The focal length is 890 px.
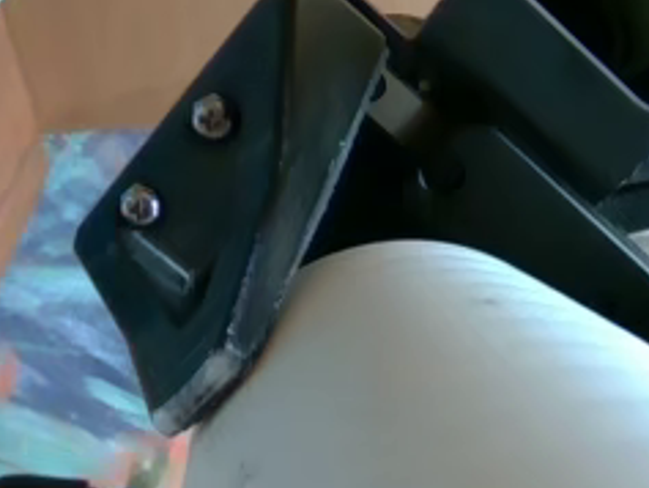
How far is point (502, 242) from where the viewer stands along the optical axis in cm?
17.5

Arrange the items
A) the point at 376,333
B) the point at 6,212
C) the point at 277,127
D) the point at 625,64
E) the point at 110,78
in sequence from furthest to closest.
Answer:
the point at 110,78
the point at 6,212
the point at 625,64
the point at 277,127
the point at 376,333

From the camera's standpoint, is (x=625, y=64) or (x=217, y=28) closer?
(x=625, y=64)

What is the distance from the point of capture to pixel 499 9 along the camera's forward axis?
0.164 m

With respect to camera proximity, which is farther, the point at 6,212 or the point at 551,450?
the point at 6,212

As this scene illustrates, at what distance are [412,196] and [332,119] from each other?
0.044 metres

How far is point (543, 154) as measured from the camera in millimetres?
179

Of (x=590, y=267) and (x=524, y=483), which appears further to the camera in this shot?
(x=590, y=267)

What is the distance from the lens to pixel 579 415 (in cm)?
8.0

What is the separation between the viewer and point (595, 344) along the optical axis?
3.87 inches

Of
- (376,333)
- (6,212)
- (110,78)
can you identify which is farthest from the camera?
(110,78)

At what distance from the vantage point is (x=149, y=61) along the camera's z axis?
2.825ft

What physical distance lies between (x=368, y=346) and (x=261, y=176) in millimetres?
35

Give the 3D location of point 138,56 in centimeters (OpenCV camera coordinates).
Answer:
(-17.9, -18.0, 85.6)

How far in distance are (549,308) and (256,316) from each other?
35 mm

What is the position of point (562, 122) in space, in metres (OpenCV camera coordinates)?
(0.042, -0.021, 0.174)

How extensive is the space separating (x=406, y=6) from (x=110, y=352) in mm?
538

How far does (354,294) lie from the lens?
115 mm

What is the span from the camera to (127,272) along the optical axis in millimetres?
134

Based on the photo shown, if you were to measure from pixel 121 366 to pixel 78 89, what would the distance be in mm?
390

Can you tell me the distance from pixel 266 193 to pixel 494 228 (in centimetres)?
6.5

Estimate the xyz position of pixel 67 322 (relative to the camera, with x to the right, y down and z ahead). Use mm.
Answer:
(-318, 95, 1067)

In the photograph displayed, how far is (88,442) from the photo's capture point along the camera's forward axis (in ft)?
3.867
